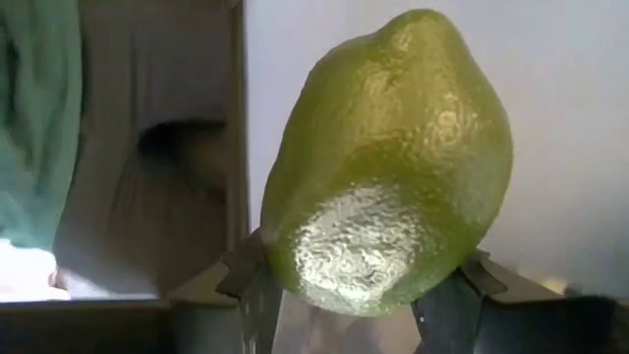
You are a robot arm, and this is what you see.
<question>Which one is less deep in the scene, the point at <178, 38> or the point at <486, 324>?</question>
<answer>the point at <486, 324></answer>
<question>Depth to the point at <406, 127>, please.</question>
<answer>2.5 in</answer>
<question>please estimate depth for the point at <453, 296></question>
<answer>2.9 in</answer>
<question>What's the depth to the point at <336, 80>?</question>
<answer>2.7 in</answer>
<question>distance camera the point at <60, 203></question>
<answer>17.5 in</answer>
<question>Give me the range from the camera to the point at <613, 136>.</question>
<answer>7.8 in</answer>
